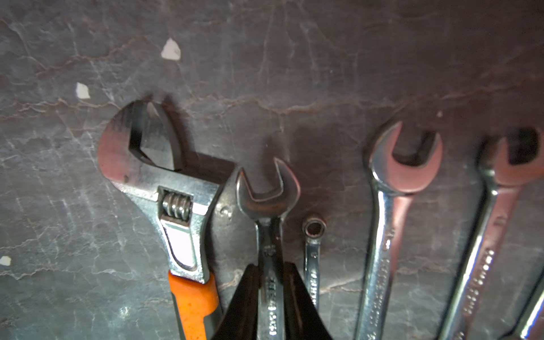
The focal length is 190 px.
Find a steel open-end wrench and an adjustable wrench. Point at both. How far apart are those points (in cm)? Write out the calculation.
Steel open-end wrench: pixel (399, 181), depth ≈ 9.0 cm
Adjustable wrench: pixel (140, 159), depth ≈ 8.7 cm
Difference in the image plane ≈ 12.0 cm
Depth difference = 9.0 - 8.7 = 0.3 cm
Straight-line distance = sqrt(difference in the image plane^2 + depth difference^2) = sqrt(12.0^2 + 0.3^2) = 12.0 cm
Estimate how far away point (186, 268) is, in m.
0.101
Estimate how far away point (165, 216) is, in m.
0.096
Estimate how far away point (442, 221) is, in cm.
10.0
